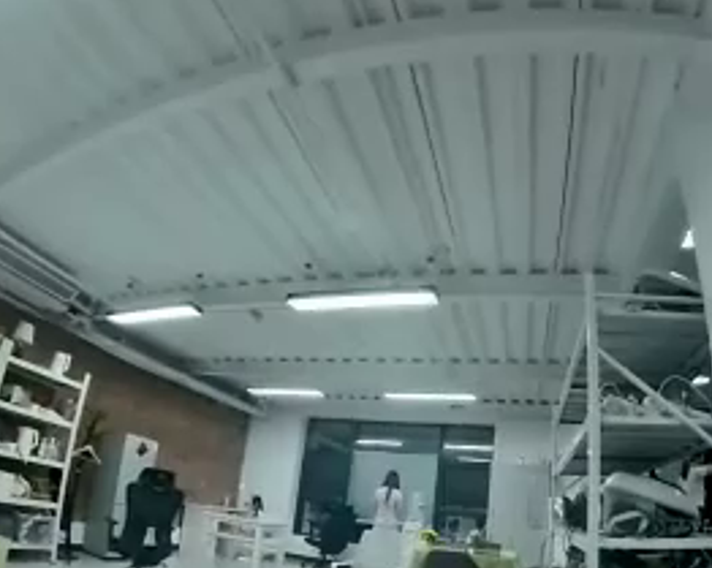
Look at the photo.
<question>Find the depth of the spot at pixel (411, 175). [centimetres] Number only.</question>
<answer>243</answer>
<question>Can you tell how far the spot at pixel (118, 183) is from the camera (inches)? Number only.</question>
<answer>114</answer>
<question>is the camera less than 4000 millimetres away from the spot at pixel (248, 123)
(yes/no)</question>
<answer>Yes.</answer>
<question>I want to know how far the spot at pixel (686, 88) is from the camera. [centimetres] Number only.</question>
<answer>142</answer>
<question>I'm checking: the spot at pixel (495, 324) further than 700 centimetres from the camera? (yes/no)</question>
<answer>No.</answer>
